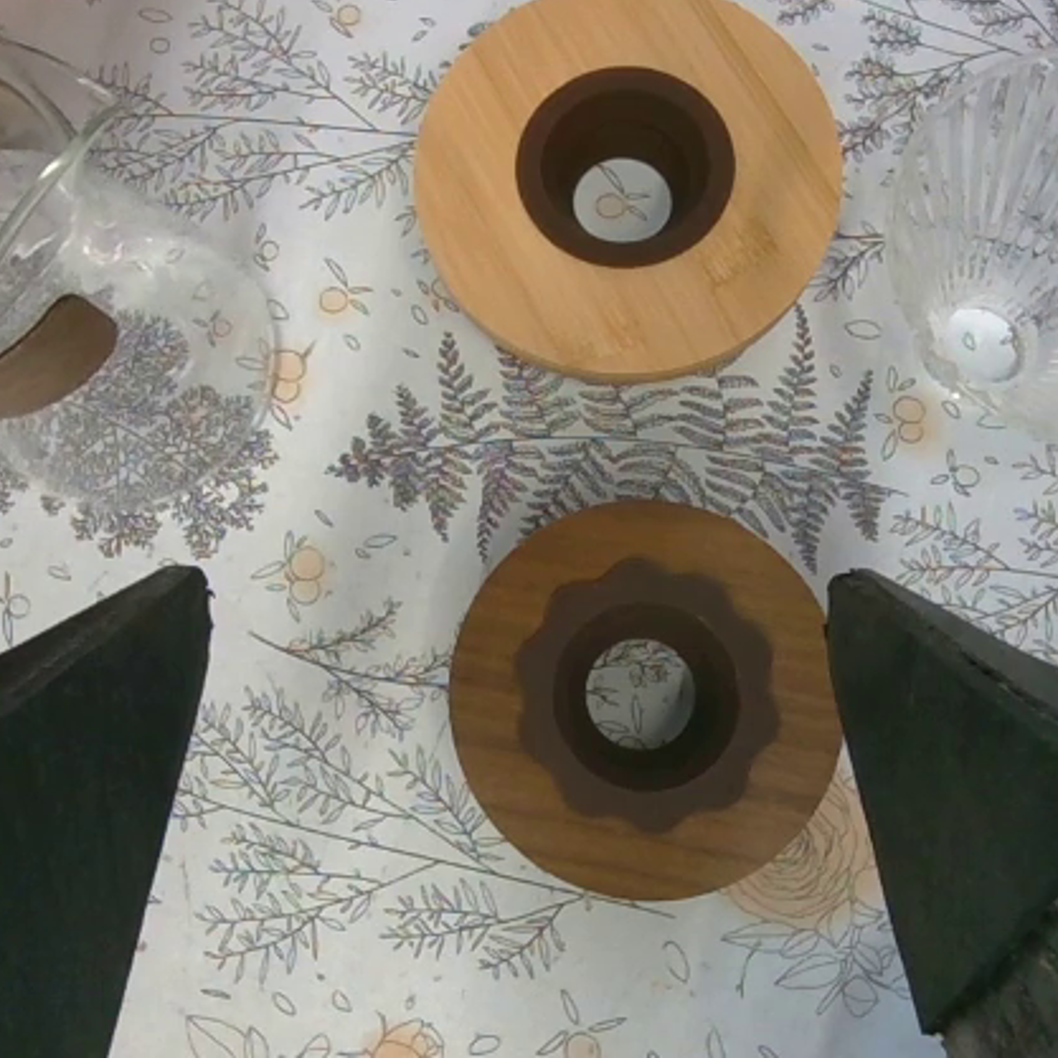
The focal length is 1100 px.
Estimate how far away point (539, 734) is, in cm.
27.5
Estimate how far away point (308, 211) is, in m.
0.338
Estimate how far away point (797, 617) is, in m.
0.278
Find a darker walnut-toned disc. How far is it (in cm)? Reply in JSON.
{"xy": [648, 823], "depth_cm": 26.9}
